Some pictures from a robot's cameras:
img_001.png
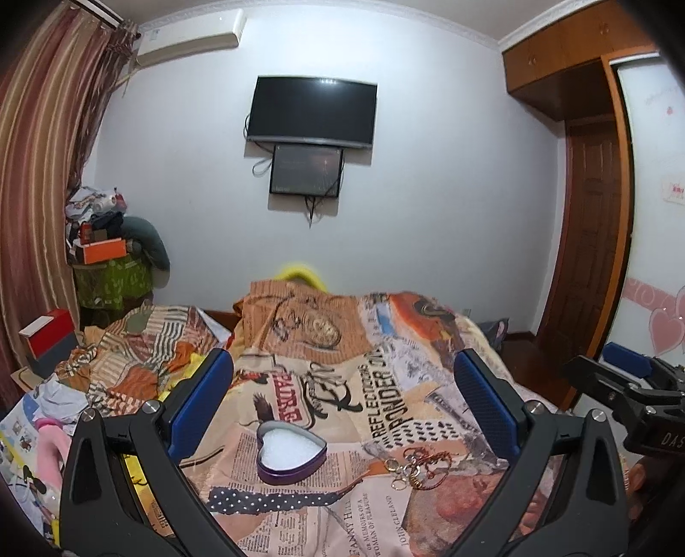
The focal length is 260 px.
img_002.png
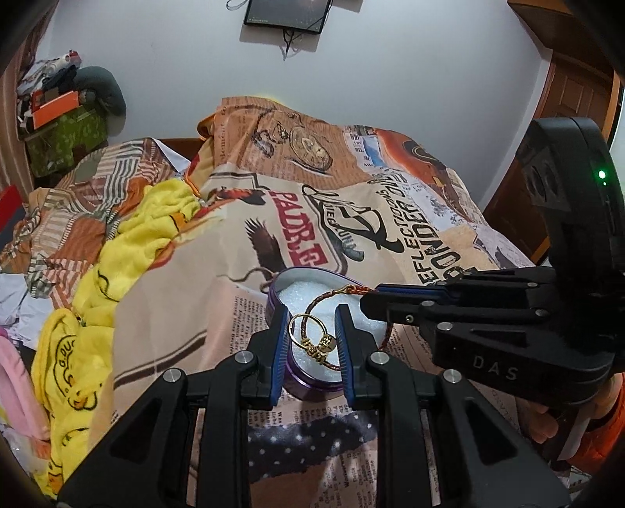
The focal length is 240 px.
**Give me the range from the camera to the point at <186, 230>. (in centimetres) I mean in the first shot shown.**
about 146.4cm

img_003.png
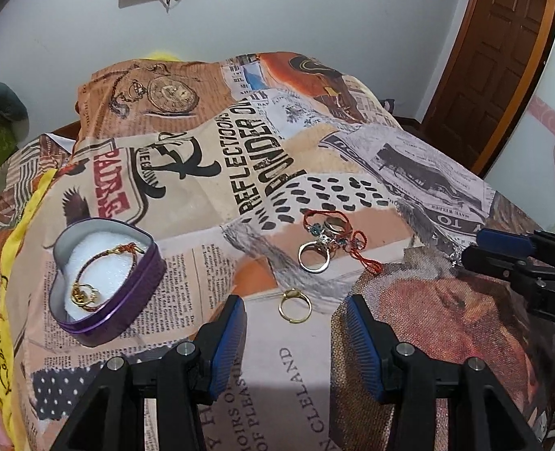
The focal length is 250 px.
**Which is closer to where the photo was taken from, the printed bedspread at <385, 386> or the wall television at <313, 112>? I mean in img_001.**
the printed bedspread

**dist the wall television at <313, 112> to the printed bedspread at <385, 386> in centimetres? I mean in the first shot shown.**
about 144.7cm

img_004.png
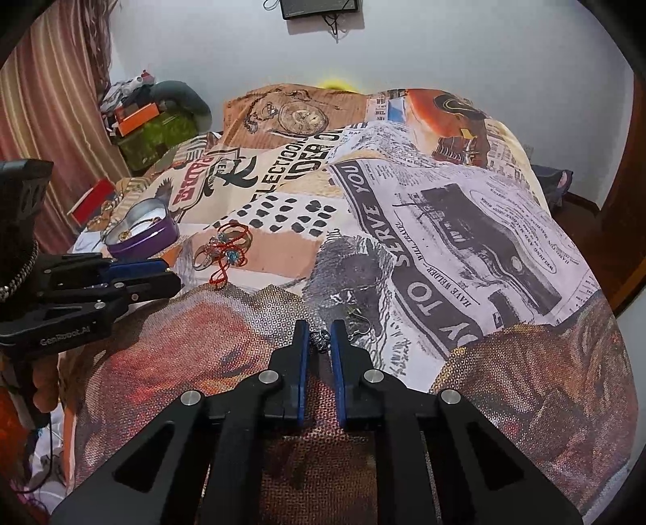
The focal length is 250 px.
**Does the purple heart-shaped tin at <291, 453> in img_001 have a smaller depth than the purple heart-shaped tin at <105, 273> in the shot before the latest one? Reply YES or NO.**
NO

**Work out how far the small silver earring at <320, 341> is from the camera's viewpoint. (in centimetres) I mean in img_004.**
about 12.0cm

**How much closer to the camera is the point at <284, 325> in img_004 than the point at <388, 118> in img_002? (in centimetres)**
119.3cm

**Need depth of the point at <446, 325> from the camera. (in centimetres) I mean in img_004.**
about 11.4cm

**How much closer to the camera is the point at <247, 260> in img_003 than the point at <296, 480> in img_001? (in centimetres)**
10.0cm

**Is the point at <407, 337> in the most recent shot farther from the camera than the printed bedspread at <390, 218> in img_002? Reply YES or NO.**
NO

